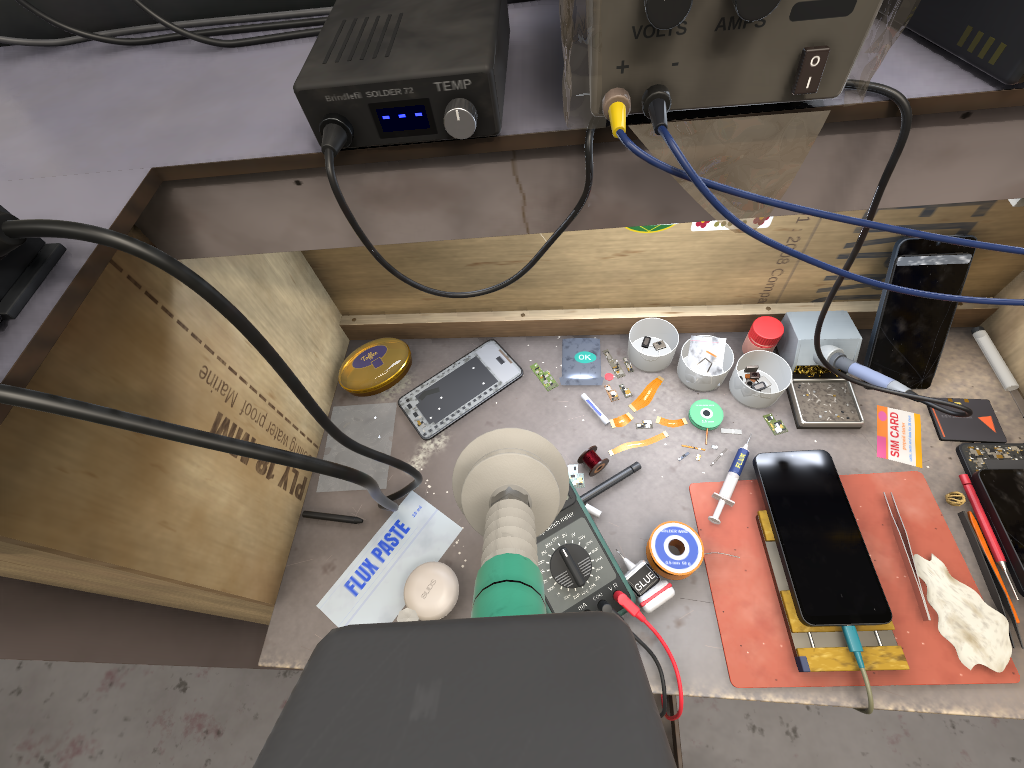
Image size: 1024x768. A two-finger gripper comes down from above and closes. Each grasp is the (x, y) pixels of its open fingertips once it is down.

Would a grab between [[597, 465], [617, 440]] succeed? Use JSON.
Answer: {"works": false, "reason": "finger_hits_object"}

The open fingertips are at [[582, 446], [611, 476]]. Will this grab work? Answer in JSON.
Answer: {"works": true}

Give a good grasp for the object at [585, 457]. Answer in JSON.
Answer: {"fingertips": [[576, 476], [608, 452]]}

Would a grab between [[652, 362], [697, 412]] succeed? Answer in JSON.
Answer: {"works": false, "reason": "misses"}

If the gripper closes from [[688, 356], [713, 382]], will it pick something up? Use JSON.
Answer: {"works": false, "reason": "too_narrow"}

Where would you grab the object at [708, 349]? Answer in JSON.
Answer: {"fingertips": [[675, 360], [731, 378]]}

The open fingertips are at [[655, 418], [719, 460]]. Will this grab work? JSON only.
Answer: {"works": false, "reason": "misses"}

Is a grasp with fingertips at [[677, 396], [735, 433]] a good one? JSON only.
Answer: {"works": true}

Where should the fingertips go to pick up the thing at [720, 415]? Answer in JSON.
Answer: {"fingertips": [[680, 403], [731, 426]]}

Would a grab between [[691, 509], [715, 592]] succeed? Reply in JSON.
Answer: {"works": false, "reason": "slips"}

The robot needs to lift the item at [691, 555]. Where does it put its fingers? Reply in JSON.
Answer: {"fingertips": [[642, 528], [704, 578]]}

